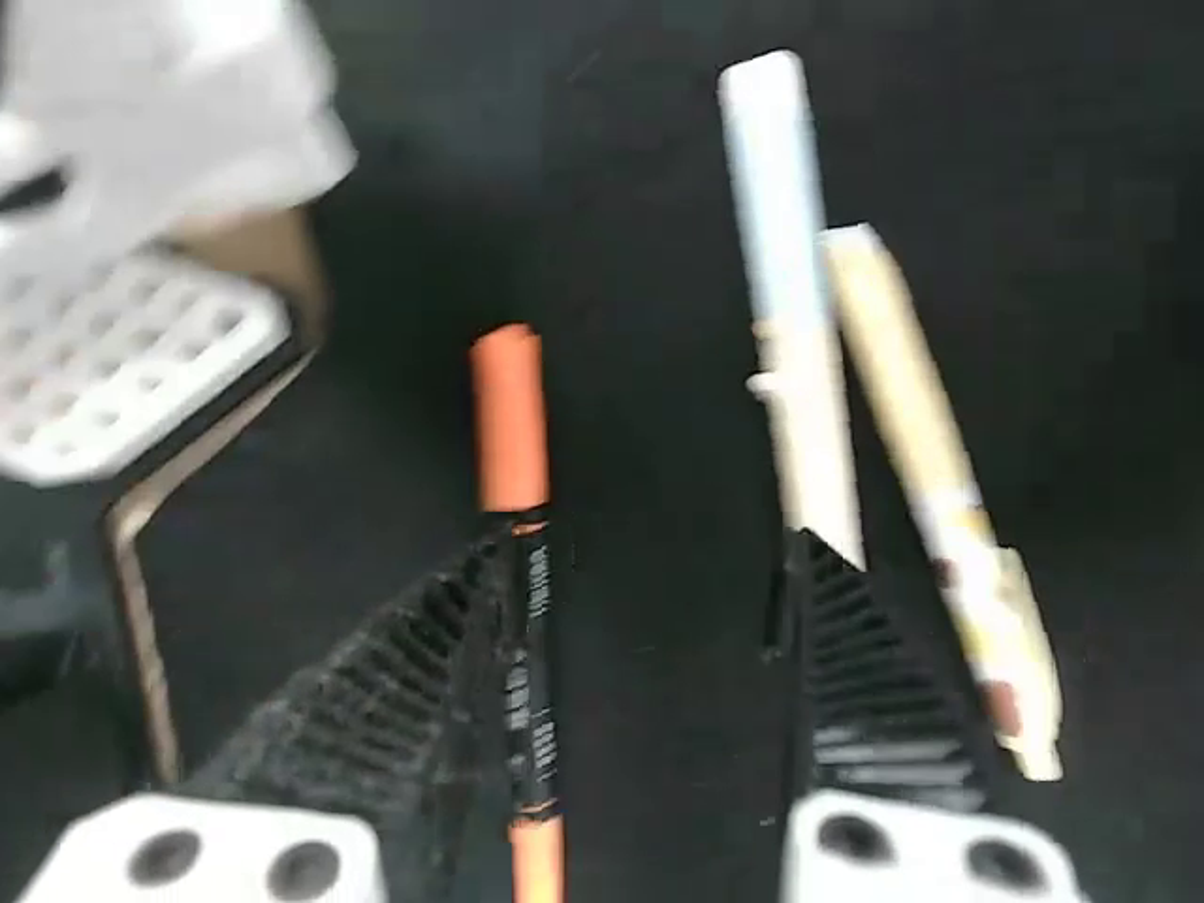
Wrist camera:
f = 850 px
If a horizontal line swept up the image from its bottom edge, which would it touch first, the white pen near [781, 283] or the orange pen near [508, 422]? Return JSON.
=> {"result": "the orange pen"}
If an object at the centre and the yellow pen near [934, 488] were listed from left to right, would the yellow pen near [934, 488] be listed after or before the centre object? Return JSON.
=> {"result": "after"}
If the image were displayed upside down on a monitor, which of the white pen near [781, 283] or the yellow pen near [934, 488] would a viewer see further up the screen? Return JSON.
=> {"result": "the yellow pen"}
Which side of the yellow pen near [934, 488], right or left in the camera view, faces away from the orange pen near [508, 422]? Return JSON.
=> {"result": "right"}
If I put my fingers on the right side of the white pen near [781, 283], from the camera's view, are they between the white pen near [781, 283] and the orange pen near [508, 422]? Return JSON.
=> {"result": "no"}
